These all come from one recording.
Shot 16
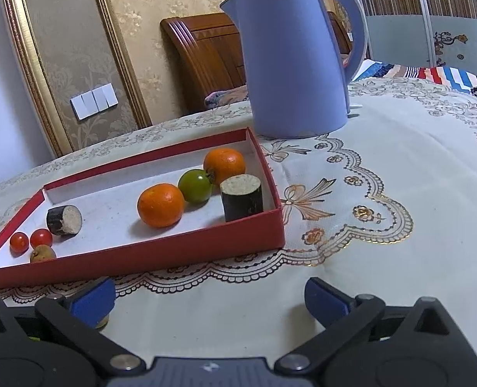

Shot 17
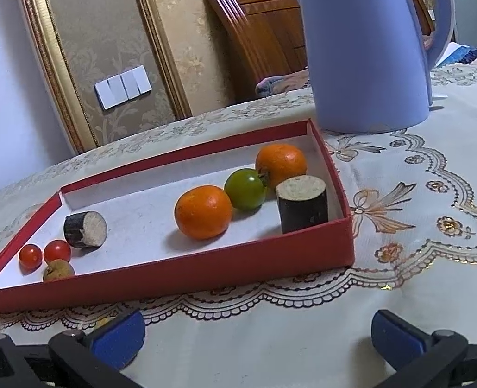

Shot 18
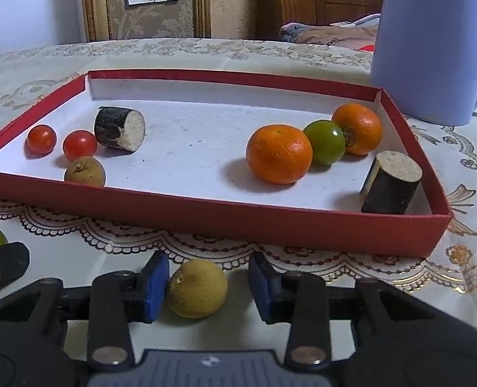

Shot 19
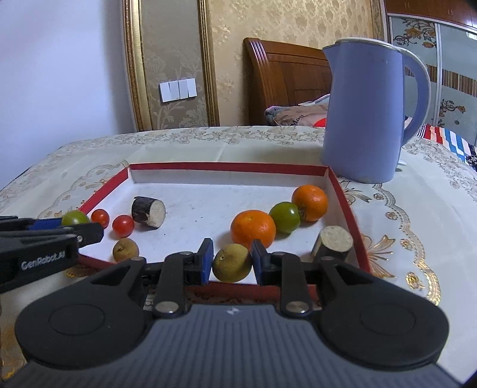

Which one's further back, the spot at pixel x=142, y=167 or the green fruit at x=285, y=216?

spot at pixel x=142, y=167

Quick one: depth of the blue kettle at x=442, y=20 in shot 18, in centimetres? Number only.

29

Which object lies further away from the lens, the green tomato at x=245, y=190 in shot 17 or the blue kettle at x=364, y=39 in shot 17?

blue kettle

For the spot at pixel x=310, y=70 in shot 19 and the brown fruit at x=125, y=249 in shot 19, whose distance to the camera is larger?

spot at pixel x=310, y=70 in shot 19

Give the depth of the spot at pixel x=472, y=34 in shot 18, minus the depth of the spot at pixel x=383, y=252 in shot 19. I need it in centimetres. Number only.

9

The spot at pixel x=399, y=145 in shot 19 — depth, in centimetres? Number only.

30

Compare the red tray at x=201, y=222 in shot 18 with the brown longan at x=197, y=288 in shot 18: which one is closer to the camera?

brown longan

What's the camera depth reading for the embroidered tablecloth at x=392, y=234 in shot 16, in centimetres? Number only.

19

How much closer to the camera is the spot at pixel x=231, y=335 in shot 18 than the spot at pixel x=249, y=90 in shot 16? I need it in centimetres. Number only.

28

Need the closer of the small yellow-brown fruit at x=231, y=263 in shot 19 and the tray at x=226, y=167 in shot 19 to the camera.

small yellow-brown fruit

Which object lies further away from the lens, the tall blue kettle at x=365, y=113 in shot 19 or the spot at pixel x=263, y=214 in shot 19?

tall blue kettle at x=365, y=113 in shot 19

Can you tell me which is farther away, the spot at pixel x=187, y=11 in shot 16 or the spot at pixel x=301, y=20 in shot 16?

spot at pixel x=187, y=11 in shot 16

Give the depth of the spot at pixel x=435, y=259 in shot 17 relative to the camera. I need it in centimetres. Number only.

18

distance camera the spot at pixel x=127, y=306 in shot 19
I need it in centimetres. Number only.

5

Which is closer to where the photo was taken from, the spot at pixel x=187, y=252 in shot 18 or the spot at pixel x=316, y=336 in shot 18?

spot at pixel x=316, y=336 in shot 18

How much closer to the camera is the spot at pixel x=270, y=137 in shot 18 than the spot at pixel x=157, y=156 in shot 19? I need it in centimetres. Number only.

24

